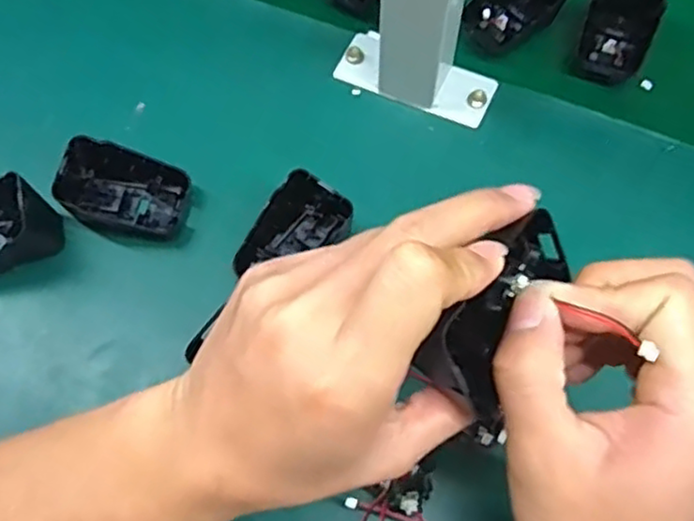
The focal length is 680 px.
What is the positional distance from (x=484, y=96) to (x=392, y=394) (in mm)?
292

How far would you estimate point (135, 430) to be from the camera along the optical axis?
0.24 m

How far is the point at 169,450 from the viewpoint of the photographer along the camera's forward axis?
236 mm

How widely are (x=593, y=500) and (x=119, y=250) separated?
30.7cm

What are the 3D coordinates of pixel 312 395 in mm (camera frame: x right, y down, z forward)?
(-10, 39, 195)

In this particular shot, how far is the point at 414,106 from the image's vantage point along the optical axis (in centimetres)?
44.4

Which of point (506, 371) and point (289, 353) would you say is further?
point (506, 371)

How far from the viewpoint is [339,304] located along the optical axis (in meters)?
0.20

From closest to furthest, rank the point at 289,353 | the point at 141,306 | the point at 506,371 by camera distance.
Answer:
the point at 289,353, the point at 506,371, the point at 141,306

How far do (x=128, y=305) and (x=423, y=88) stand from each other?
223 millimetres

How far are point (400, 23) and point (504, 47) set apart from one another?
0.11 metres

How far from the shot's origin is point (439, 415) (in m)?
0.24

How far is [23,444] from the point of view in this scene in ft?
0.84

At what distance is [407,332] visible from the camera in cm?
18.8

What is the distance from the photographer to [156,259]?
0.41 meters

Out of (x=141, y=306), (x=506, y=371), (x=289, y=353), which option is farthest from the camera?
(x=141, y=306)

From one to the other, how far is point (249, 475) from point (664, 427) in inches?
5.11

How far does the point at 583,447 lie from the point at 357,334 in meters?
0.09

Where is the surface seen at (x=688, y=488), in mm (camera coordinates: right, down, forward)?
(103, 68, 204)

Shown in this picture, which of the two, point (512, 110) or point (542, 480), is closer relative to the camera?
point (542, 480)

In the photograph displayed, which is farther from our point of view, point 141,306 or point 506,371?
point 141,306

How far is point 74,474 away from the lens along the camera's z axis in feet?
0.79

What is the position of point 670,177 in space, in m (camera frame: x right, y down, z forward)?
(0.205, -0.053, 0.432)
